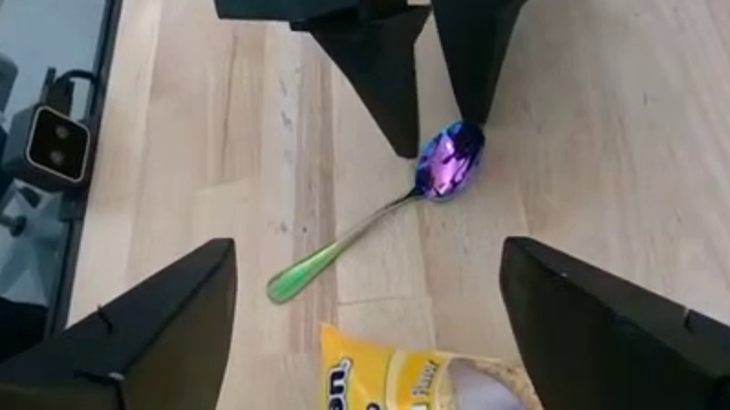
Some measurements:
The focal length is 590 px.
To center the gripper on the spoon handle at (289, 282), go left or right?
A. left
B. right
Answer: A
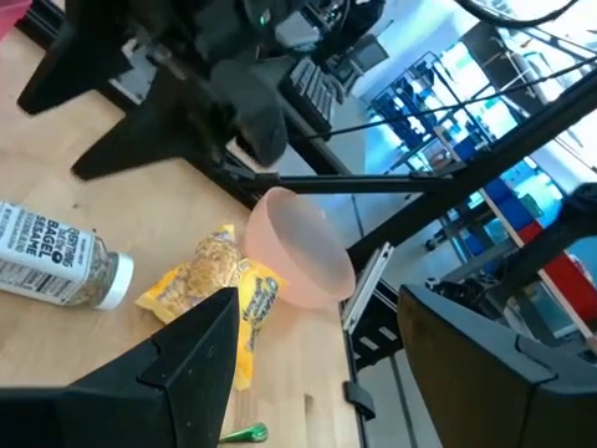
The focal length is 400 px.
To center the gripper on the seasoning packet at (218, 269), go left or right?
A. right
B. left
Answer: B
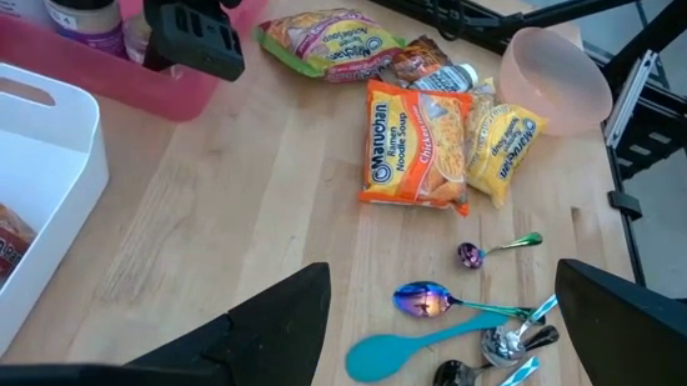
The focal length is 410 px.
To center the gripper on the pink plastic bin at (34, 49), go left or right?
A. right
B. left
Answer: B
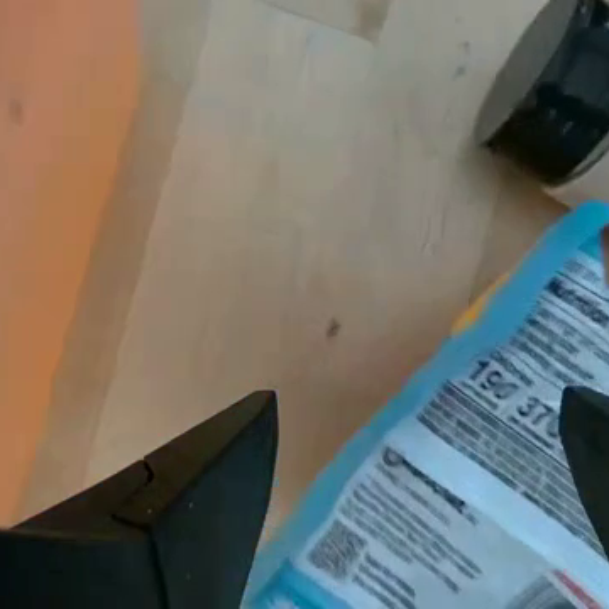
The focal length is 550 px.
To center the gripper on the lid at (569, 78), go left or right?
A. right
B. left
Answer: A
